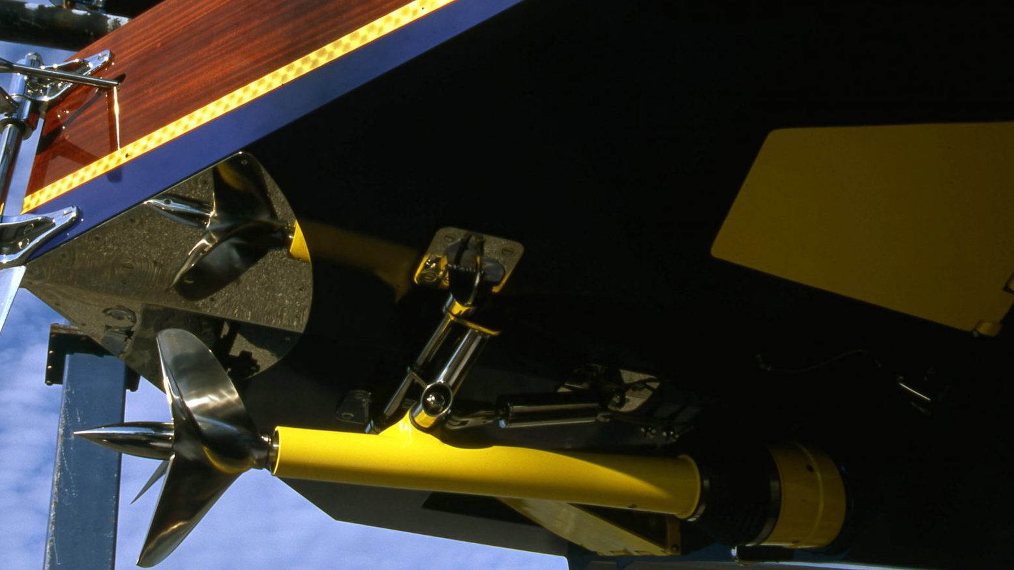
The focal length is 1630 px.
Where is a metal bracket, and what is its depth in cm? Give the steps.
Location: (467, 338)
Edges: (416, 424), (483, 237)
Size in the image = √((483 − 416)² + (424 − 237)²) = 199 px
Actual size ≈ 37.1 cm
Depth = focal length × actual size ÷ size in the image = 1630 × 37.1 ÷ 199 = 303.9 cm
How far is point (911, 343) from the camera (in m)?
3.272
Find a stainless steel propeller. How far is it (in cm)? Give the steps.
Location: (190, 440)
Edges: (162, 560), (201, 343)
Size in the image = √((201 − 162)² + (560 − 343)²) = 220 px
Actual size ≈ 38.9 cm
Depth = focal length × actual size ÷ size in the image = 1630 × 38.9 ÷ 220 = 288.2 cm
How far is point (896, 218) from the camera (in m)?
3.027
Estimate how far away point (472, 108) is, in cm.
281.4
